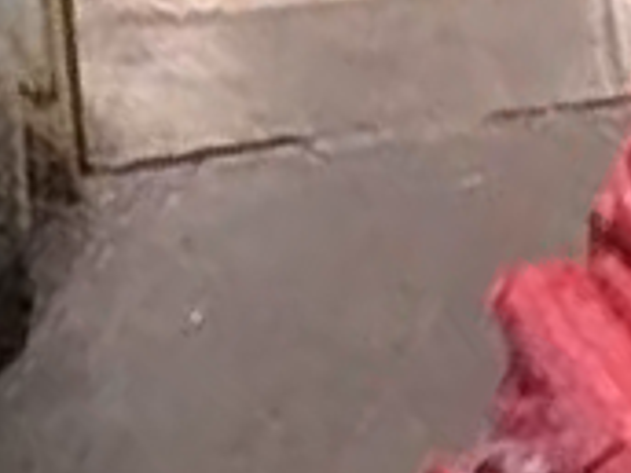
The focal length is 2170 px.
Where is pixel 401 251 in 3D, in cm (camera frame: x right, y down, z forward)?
(8.8, 1.5, 220.8)

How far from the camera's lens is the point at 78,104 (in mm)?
2260

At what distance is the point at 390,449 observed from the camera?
1933mm

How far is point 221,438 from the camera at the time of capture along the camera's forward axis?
6.346ft

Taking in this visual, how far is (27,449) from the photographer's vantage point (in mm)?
1915

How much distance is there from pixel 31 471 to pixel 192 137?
0.541m

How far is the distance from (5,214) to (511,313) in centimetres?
158.5

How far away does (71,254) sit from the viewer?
2.154 m

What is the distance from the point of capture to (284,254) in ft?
7.181

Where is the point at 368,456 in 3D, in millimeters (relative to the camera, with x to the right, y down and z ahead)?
(47, 191, 1897)

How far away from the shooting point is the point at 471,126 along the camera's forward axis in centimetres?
239.6

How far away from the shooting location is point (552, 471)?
0.380m

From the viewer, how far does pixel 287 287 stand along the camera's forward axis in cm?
214.1

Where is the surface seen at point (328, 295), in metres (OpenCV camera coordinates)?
(0.013, 0.058, 2.144)

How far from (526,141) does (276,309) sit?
424mm

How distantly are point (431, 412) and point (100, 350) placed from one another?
31.5 centimetres
